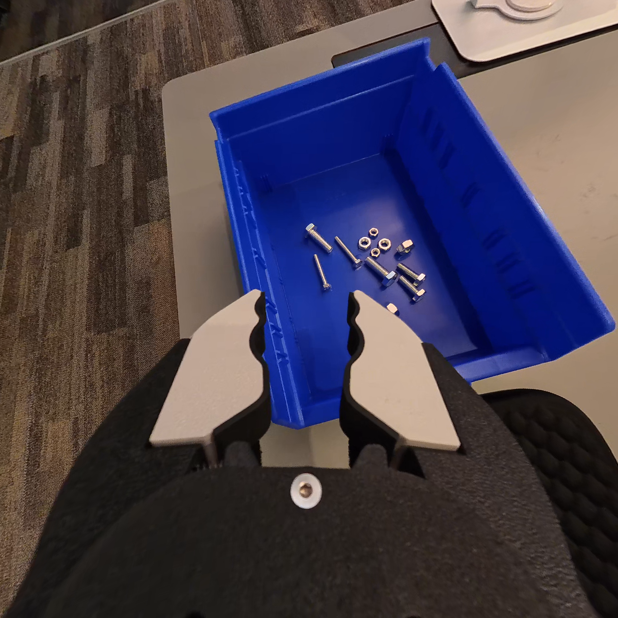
Operator: In this photo, does the spot at pixel [31, 216] lie less than 0.8 m from the point the shot was taken from? Answer yes or no.
Robot: no
Operator: How much extra distance from the camera does the spot at pixel [93, 89] have compared with the spot at pixel [311, 182] (m)?
Robot: approx. 1.33 m
Operator: Depth reading at the spot at pixel [161, 136] (m)?
Robot: approx. 1.44 m
Operator: The spot at pixel [208, 337] — depth (m)?
Robot: approx. 0.09 m
